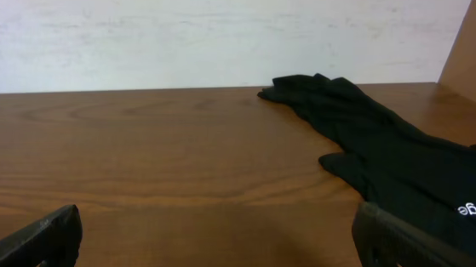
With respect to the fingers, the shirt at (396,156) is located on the right.
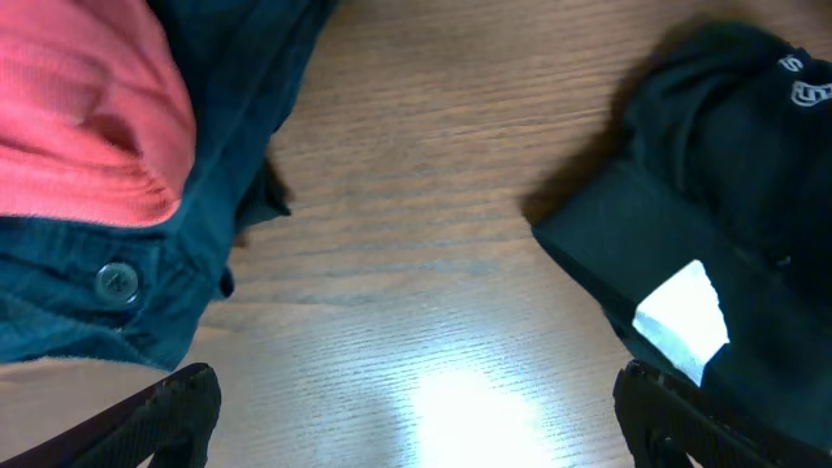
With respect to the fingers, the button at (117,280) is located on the left.
